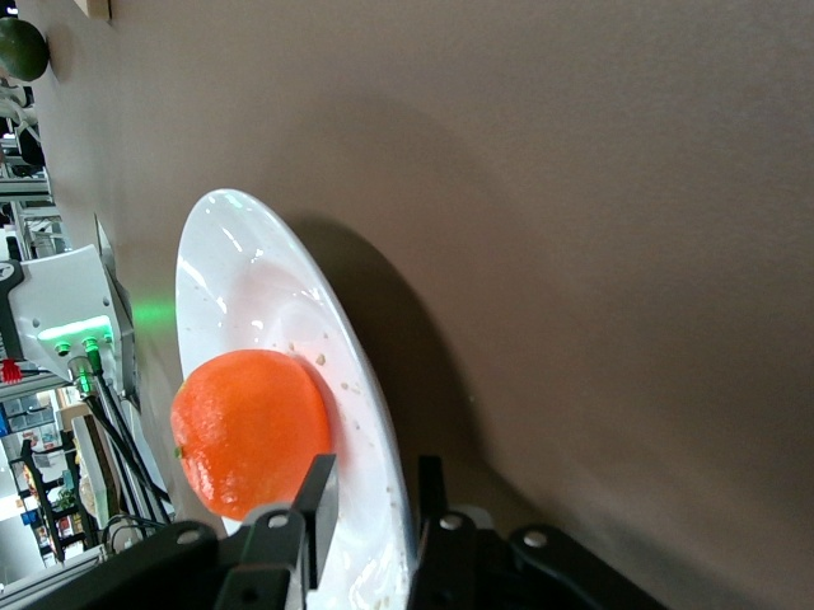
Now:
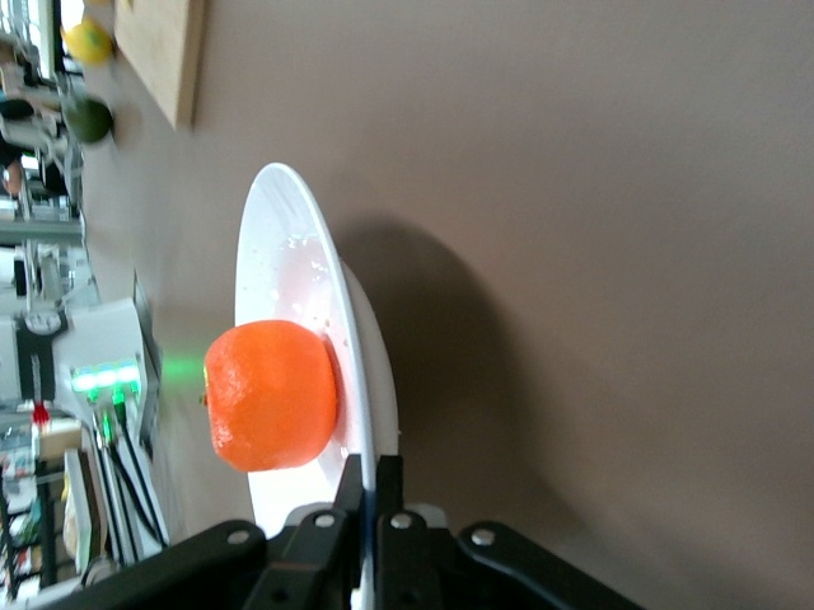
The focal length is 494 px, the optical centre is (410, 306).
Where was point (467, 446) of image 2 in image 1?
[427, 315]
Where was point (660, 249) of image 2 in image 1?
out of view
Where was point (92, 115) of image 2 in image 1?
[23, 43]
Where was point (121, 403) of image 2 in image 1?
[94, 352]
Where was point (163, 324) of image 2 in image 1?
[124, 264]
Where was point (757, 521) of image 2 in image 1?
out of view
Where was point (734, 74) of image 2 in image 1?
out of view
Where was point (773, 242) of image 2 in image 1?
out of view
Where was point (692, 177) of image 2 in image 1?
out of view
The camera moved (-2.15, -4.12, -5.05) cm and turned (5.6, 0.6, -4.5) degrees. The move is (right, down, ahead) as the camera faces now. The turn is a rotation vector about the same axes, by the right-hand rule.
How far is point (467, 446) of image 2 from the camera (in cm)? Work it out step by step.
In image 1: (427, 315)
Lens distortion: small
With the camera's turn undone = (427, 315) rotated by (-5.6, -0.6, 4.5) degrees = (419, 365)
Parallax in y = 365 - 446 = -81 px
Pixels from centre = 365 - 306 = 59 px
Depth = (focal length * move down - pixels from centre * move ahead) / parallax = (494 * (-4.12) - 59 * (-5.05)) / (-81) = (-2035.28 - (-297.95)) / (-81) = -1737.33 / (-81) = 21.4 cm
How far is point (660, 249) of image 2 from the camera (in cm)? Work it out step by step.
In image 1: out of view, so can't triangulate
Depth by eye ~ 14.5 cm
